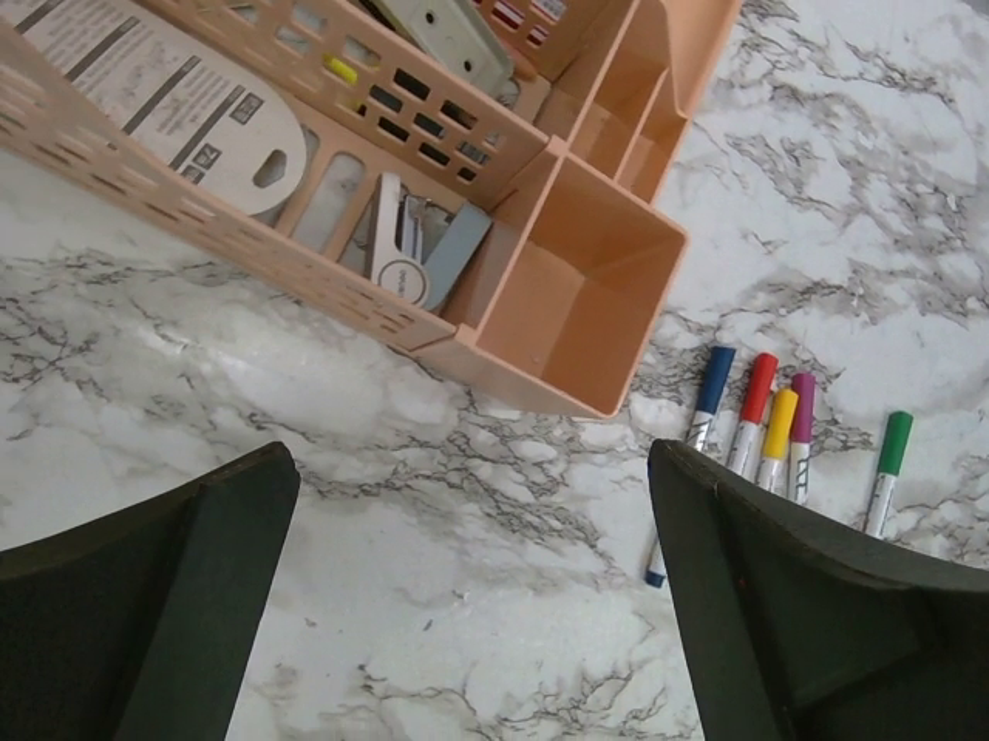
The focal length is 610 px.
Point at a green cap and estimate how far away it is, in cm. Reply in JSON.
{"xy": [898, 425], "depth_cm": 38.7}
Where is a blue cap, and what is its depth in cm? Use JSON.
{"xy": [719, 363], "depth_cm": 34.0}
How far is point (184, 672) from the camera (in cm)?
9.5
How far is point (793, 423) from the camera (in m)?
0.36
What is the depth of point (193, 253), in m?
0.26
